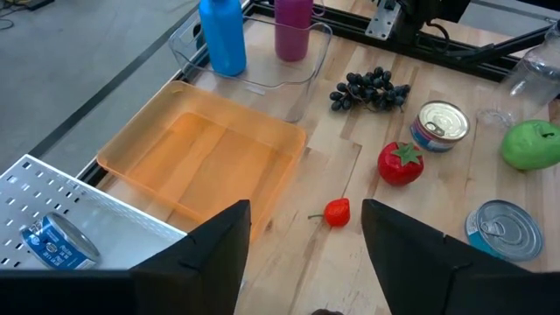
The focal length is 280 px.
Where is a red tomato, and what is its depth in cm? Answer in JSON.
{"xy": [399, 160], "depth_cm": 41.2}
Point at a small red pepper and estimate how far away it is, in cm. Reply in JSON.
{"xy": [337, 209], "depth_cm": 39.6}
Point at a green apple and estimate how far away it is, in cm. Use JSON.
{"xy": [531, 139], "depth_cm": 43.2}
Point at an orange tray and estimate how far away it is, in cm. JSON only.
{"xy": [206, 153], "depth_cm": 48.0}
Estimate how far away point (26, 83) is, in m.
1.807
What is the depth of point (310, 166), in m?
0.471
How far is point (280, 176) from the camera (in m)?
0.462
